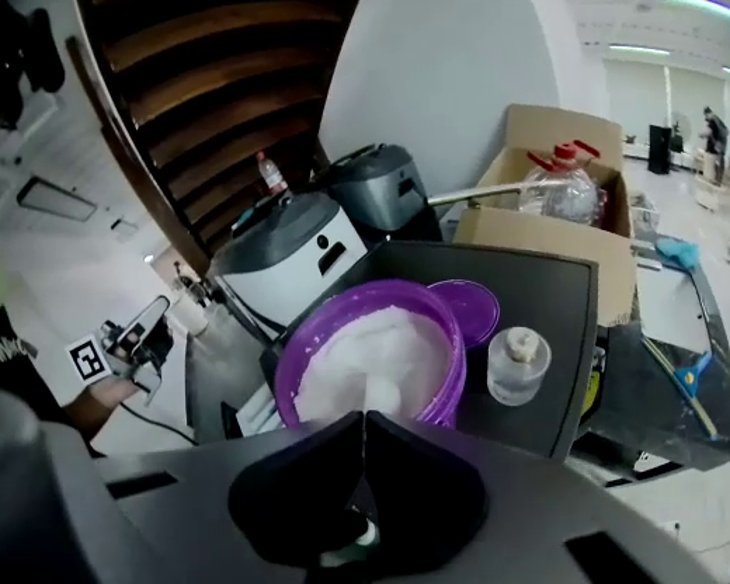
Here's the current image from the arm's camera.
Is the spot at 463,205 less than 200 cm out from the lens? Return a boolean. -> True
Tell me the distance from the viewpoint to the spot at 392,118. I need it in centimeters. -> 116.5
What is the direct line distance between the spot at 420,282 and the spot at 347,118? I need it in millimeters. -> 1526
